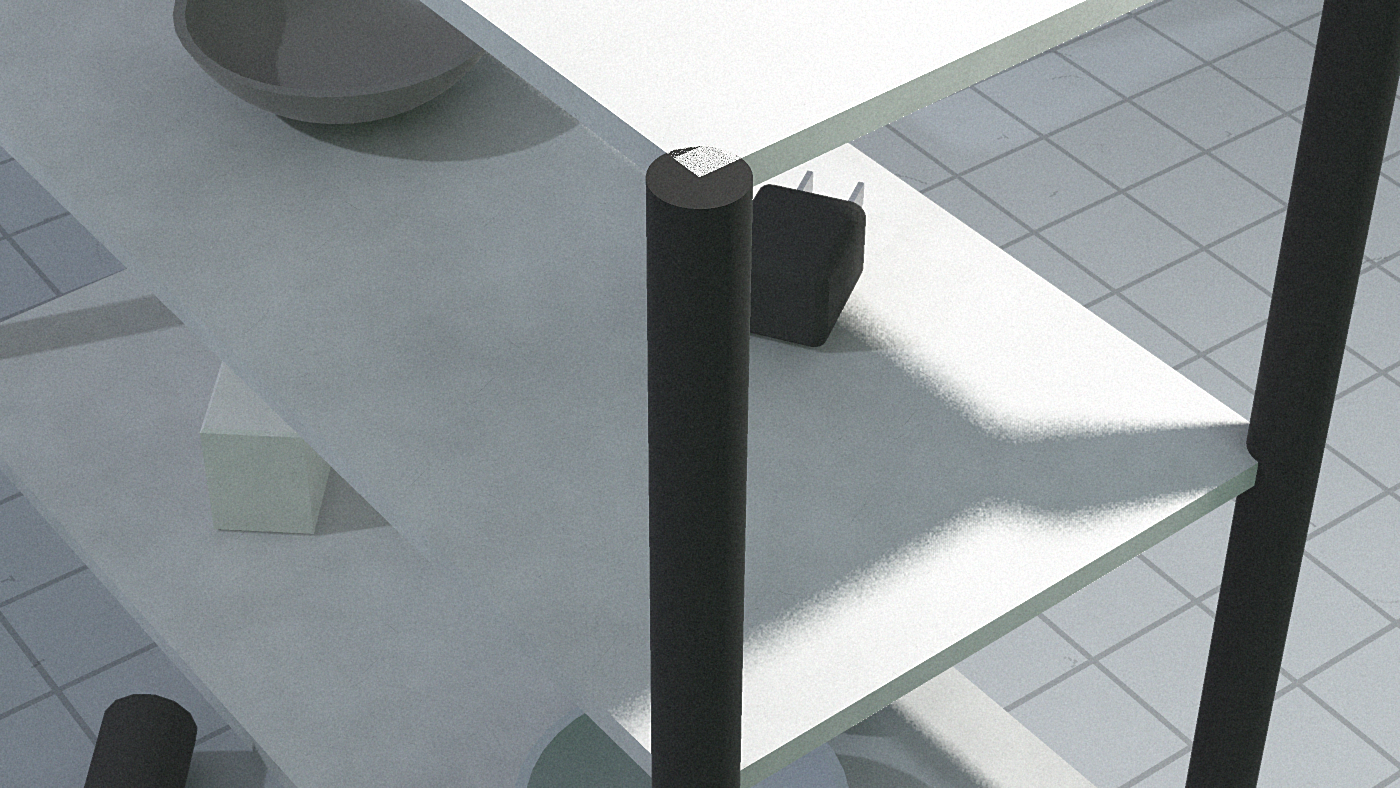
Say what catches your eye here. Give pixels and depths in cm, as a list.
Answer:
- plug (804,260): 61.2 cm

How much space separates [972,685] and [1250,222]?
0.245 meters

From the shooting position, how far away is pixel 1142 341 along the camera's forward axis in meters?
0.866

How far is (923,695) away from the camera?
73.9 cm

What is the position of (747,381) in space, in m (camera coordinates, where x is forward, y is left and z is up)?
(0.452, -0.008, 0.002)

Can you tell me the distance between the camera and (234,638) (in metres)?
0.755

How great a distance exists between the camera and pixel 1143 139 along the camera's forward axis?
37.44 inches

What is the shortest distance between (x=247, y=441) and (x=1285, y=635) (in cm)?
29.6

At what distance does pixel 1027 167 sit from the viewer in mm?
938

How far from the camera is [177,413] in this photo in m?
0.827

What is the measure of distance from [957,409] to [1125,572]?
19.5cm

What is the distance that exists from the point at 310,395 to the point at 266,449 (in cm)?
15.9

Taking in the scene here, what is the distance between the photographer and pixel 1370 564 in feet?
2.588

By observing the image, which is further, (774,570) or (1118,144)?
(1118,144)

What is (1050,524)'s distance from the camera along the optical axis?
58.0 cm

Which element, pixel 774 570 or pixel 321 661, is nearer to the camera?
pixel 774 570

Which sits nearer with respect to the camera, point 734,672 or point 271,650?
point 734,672

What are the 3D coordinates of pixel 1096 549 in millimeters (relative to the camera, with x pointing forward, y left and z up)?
(574, -83, -32)
